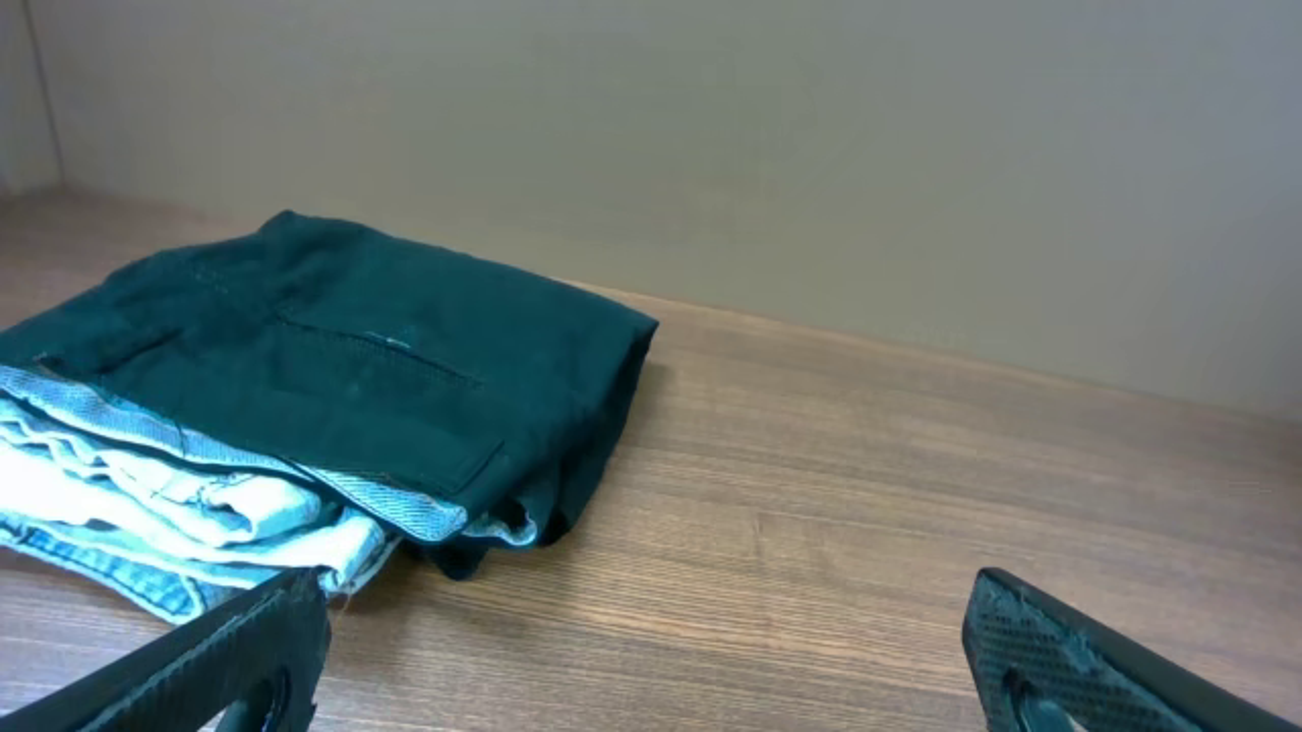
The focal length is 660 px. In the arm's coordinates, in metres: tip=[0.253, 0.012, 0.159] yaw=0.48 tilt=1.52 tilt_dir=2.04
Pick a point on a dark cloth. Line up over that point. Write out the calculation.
Dark cloth: pixel (373, 356)
Spot straight below the gripper: below the image
Error right in the image ≈ -0.120 m
Error up in the image ≈ 0.222 m
Image right, in the arm's axes = (cos(yaw), sin(yaw)) = (cos(0.48), sin(0.48)) = (0.887, 0.462)
Image up, in the arm's axes = (-sin(yaw), cos(yaw)) = (-0.462, 0.887)
Move = error right × image right + error up × image up = -0.120 × (0.887, 0.462) + 0.222 × (-0.462, 0.887) = (-0.209, 0.141) m
New position = tip + move = (0.253, 0.012) + (-0.209, 0.141) = (0.044, 0.153) m
Length of the move = √((-0.209)² + 0.141²) = 0.252 m
Lined up before moving (within 0.02 m)? 0.252 ≥ 0.02, so no
